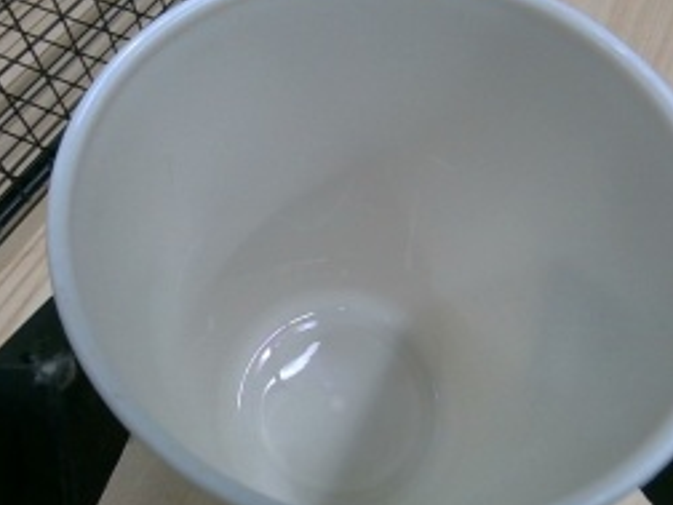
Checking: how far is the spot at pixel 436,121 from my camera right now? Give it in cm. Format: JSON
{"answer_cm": 8.1}
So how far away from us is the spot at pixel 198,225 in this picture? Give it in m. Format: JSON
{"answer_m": 0.083}
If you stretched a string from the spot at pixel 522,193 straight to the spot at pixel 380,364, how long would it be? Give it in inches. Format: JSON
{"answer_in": 2.6}
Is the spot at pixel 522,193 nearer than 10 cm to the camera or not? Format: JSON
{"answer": true}
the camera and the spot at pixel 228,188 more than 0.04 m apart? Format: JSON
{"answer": true}
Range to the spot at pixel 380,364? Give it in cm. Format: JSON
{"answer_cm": 13.3}
